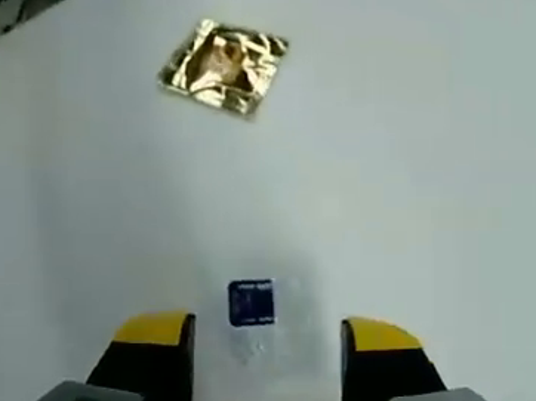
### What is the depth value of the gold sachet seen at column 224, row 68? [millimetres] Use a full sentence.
Seen from the camera, the gold sachet seen at column 224, row 68 lies at a depth of 178 millimetres.

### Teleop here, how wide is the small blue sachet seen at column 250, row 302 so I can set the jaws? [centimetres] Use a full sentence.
Measured across, the small blue sachet seen at column 250, row 302 comes to 2.1 centimetres.

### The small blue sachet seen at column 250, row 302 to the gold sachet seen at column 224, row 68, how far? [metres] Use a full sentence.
The 3D distance between the small blue sachet seen at column 250, row 302 and the gold sachet seen at column 224, row 68 comes to 0.130 metres.

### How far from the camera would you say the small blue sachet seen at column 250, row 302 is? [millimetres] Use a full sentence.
The distance from the camera to the small blue sachet seen at column 250, row 302 is 139 millimetres.

